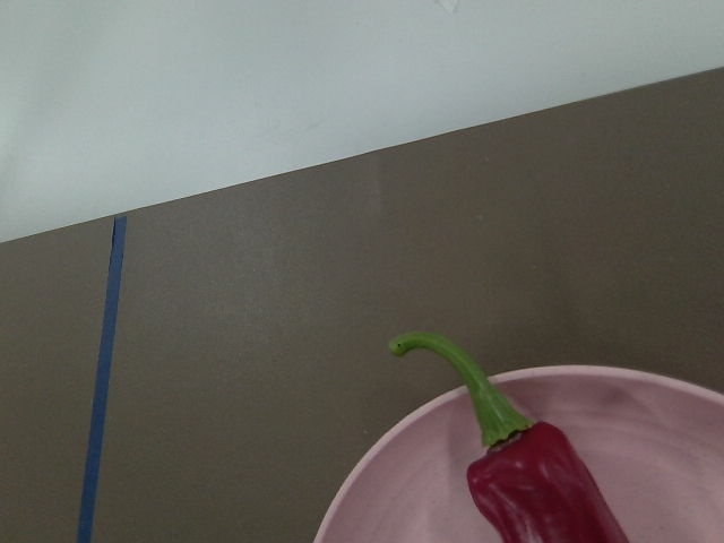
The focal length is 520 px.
- the surface at <665, 336> vs the surface at <490, 40> nearer: surface at <665, 336>
- the surface at <283, 246> observed depth (centimetres): 27.8
- the surface at <448, 146> depth (centimetres): 25.3
- range the surface at <648, 363> to the surface at <665, 336> (centimetres): 1.2
- viewer distance to the surface at <594, 472> (centimetres): 19.0
